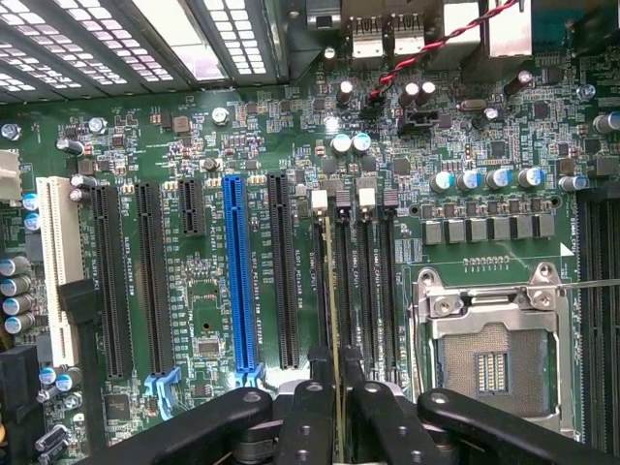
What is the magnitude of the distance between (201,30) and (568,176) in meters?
0.17

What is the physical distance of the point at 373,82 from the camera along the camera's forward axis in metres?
0.18

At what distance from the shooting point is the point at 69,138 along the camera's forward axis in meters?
0.18

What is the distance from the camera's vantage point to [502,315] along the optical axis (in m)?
0.18

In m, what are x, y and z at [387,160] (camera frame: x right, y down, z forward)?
(0.037, -0.036, 0.180)

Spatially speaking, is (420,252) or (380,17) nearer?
(380,17)

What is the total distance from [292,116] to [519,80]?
4.05 inches

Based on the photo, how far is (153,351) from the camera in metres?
0.18

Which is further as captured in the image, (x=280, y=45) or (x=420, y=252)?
(x=420, y=252)

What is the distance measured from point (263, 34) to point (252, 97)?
4.9 cm

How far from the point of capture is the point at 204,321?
7.24 inches

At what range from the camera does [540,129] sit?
178mm

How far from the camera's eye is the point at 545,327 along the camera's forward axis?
0.18 metres

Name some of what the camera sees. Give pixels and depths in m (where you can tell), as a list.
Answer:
- socket (494,363): 0.181 m
- ram (331,281)

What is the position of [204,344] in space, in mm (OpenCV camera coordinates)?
(-50, 52, 184)

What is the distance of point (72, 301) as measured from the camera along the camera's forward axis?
16.3 cm

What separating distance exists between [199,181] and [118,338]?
0.274 ft
